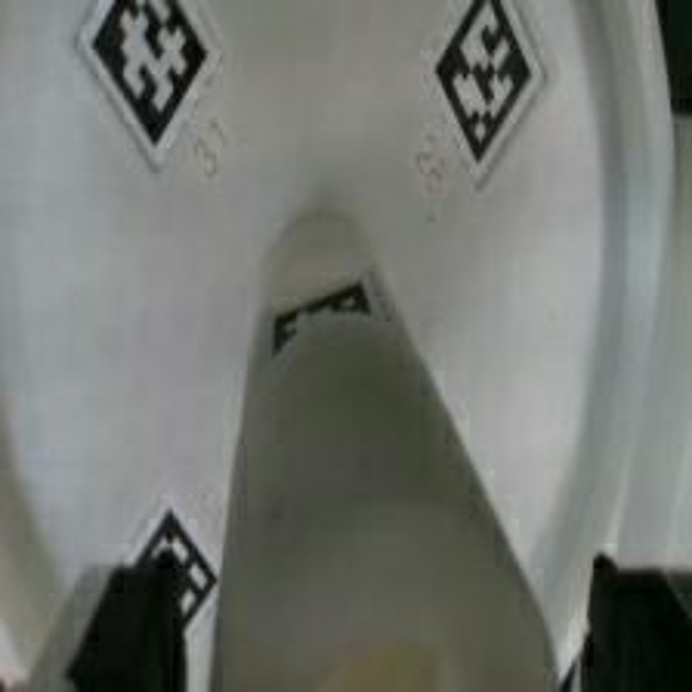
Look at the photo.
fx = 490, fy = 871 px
Check whether the distance from the camera to the disc located at (310, 140) exceeds 30 centimeters.
A: Yes
B: No
B: No
Using depth, how far is the post located at (366, 464) from the disc located at (310, 140)?
A: 18.1 centimeters
B: 4.4 centimeters
C: 36.5 centimeters
D: 9.0 centimeters
D: 9.0 centimeters
For the post located at (366, 464) and the point at (57, 177), which is farther from the camera?
A: the point at (57, 177)
B: the post located at (366, 464)
A: the point at (57, 177)
Measure how far the point at (424, 301) and the point at (75, 455) are from each other.
A: 19.8 centimeters
B: 10.7 centimeters
B: 10.7 centimeters
Checking: how far is the point at (644, 279) from my camera right now?
A: 15.0 centimeters
B: 7.6 centimeters
C: 3.9 centimeters
A: 15.0 centimeters
The point at (628, 248) from the point at (387, 109), distance?
A: 5.0 centimeters
B: 3.1 centimeters
C: 8.0 centimeters
D: 12.8 centimeters
C: 8.0 centimeters
i need the depth for the point at (387, 109)
A: 8.9 centimeters
B: 13.9 centimeters
B: 13.9 centimeters
